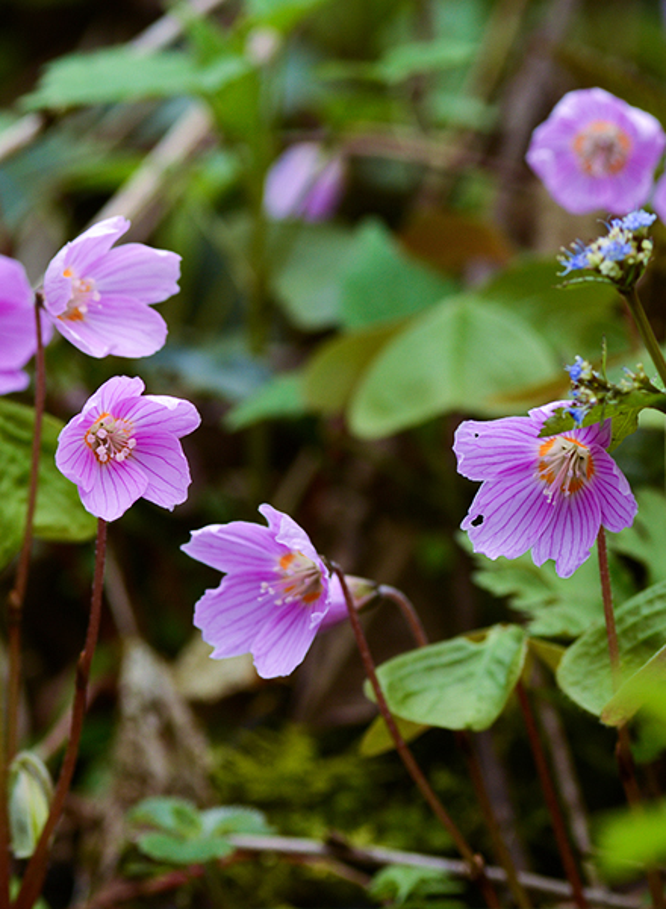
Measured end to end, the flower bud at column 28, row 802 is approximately 1.8 cm.
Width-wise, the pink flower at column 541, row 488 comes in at 3.1 cm.
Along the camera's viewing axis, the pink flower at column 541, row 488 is 21.3 cm out.
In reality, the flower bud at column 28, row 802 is 0.7 cm wide.
